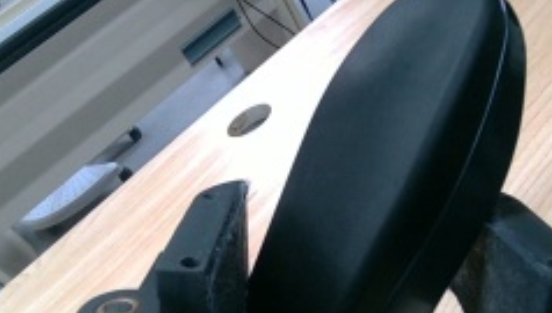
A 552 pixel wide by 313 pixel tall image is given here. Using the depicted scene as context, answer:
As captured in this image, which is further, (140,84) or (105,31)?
(140,84)

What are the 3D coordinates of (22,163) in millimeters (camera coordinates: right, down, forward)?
(-674, 21, 1372)

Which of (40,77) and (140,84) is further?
(140,84)

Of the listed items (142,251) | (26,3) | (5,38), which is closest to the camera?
(142,251)

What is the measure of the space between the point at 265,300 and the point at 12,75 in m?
1.40

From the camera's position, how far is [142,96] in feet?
5.00

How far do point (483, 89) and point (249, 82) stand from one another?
19.85 inches

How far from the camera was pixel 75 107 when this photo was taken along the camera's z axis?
4.673ft

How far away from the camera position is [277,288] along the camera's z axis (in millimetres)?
89

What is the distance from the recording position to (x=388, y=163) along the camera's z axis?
0.08 m

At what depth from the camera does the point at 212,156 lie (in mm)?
481

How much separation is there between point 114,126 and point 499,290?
4.984ft

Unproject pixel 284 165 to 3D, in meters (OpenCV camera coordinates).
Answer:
(0.007, 0.008, 0.409)

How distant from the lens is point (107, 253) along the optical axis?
442 mm

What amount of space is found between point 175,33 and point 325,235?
58.92 inches

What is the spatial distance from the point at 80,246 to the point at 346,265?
45.1cm

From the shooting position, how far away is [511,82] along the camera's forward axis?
0.08 m

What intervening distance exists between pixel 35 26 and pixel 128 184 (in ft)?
2.19

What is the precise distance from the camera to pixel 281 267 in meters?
0.09

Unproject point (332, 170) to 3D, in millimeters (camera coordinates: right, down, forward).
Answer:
(10, 3, 89)

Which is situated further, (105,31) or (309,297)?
(105,31)

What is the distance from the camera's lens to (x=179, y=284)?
0.07 metres

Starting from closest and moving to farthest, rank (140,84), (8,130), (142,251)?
(142,251)
(8,130)
(140,84)
